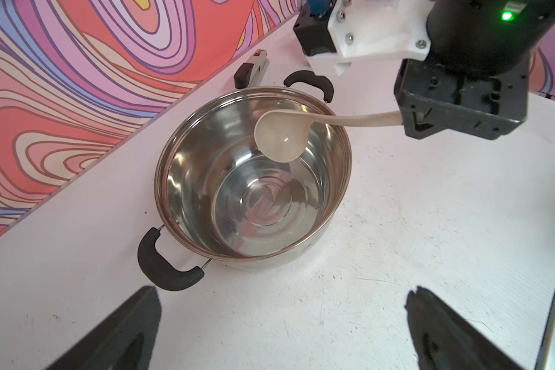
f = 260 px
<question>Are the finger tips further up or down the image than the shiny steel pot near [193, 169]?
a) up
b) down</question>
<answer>b</answer>
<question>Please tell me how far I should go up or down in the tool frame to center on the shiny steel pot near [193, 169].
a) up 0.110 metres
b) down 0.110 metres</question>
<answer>b</answer>
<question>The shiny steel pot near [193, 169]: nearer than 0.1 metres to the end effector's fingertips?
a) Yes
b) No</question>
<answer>b</answer>
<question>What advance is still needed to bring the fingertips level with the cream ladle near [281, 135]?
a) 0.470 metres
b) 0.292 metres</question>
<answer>b</answer>
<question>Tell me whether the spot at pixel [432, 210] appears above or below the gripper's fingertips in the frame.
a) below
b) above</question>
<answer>b</answer>
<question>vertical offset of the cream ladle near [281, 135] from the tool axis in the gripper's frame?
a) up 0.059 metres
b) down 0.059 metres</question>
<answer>b</answer>
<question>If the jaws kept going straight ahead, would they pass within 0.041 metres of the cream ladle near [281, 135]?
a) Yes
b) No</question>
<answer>b</answer>
